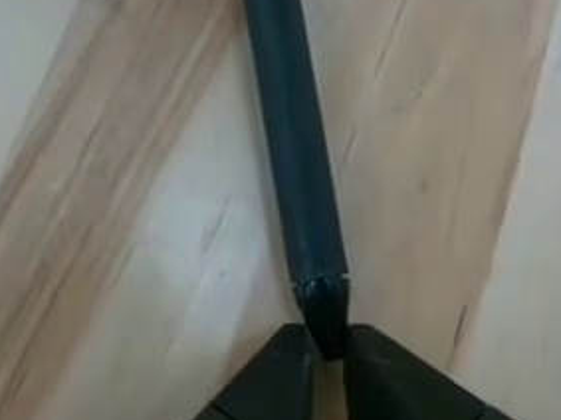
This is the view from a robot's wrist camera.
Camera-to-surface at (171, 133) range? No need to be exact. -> Around 9 cm
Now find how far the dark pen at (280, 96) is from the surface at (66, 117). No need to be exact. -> Around 3 cm
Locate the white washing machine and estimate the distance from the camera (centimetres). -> Not found
